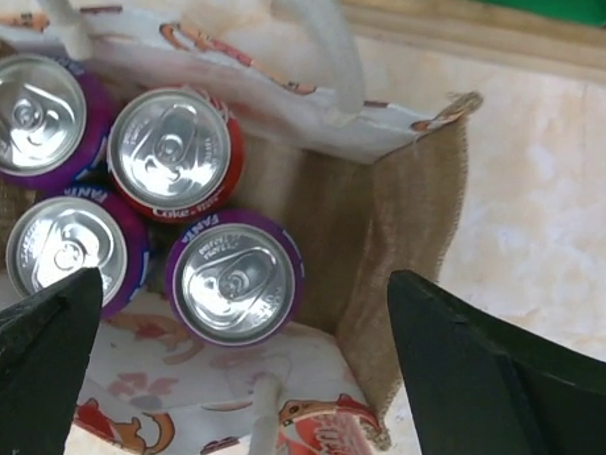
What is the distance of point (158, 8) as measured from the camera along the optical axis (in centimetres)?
33.1

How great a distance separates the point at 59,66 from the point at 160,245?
0.097 m

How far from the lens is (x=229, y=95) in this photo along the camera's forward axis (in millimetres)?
249

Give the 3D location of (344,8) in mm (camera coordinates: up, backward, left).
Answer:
(129, -302, -25)

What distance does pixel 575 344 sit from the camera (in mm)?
368

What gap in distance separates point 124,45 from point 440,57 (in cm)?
22.3

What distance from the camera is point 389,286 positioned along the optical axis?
14.8cm

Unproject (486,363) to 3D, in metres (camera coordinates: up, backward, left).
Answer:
(-0.022, -0.089, -0.030)

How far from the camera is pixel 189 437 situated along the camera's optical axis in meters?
0.201

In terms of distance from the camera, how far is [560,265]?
1.199ft

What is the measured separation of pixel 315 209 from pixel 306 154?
0.036 meters

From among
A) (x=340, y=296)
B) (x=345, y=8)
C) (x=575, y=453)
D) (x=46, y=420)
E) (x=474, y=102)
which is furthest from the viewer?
(x=340, y=296)

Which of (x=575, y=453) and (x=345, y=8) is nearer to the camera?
(x=575, y=453)

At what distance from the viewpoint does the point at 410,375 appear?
0.130 meters

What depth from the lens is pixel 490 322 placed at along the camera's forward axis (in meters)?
0.103

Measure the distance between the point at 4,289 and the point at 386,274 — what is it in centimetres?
18.3

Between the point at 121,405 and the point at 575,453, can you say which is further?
the point at 121,405

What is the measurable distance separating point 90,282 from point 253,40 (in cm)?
25.0

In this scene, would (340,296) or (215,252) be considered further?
(340,296)

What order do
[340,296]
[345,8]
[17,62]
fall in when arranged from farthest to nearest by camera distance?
[340,296] > [345,8] > [17,62]

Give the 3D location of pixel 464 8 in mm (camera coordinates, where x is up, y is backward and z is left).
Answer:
(126, -299, -93)

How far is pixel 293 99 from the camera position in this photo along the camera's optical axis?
0.212 metres

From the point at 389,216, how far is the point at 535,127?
0.156 metres
